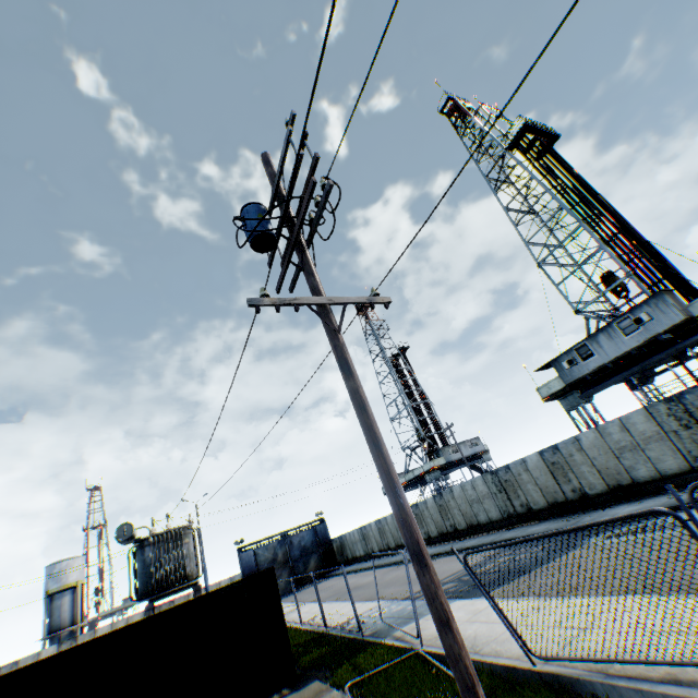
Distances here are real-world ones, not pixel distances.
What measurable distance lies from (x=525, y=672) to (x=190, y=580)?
17496 millimetres

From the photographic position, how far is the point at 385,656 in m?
9.05

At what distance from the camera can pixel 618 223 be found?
2552 centimetres

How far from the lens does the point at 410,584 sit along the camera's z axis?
968 centimetres

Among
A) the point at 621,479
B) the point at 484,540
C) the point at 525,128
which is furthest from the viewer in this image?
the point at 525,128

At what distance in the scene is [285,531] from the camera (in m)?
42.8

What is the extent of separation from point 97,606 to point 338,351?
363 ft

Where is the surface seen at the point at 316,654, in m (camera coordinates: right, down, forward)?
(-1.09, 10.39, 11.85)

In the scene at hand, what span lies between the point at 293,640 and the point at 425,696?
11.0m

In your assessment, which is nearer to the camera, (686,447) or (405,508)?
(405,508)

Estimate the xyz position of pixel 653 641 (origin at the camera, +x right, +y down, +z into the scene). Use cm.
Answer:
(484, 465, 555)

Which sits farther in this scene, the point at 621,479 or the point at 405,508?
the point at 621,479

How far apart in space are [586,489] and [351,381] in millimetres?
19380

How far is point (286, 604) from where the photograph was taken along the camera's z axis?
28422 mm

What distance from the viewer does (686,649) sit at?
16.7ft

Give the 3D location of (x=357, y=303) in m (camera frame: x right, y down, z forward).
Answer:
(0.13, -0.71, 5.47)

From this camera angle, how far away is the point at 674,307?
17141mm

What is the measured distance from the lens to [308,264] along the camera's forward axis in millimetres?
5562

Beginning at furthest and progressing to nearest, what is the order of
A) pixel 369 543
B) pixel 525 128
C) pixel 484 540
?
pixel 369 543 → pixel 525 128 → pixel 484 540

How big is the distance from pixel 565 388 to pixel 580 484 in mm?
6111

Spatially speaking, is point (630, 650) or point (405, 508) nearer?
point (405, 508)

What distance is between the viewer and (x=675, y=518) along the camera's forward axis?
4.19 m

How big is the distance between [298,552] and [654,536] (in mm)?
39701
